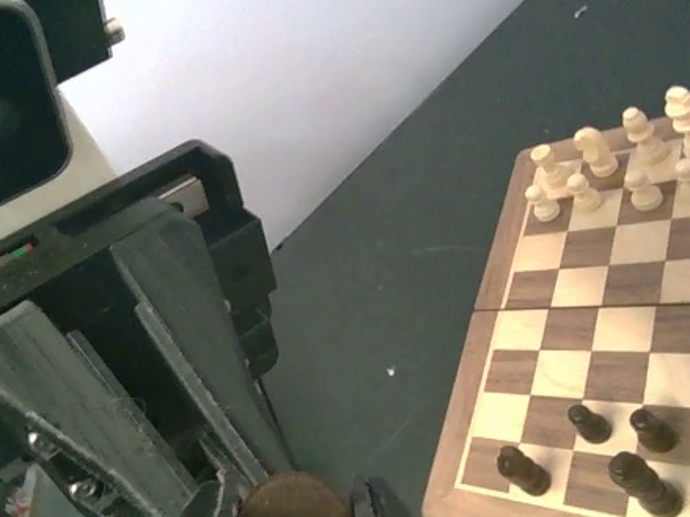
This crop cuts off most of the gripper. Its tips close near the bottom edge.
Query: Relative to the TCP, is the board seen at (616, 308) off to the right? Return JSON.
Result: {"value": true}
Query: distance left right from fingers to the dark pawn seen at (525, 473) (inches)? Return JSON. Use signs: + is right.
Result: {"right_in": 4.9}
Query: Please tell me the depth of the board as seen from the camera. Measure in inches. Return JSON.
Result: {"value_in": 13.9}
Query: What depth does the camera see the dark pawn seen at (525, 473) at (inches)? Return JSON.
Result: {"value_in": 12.5}
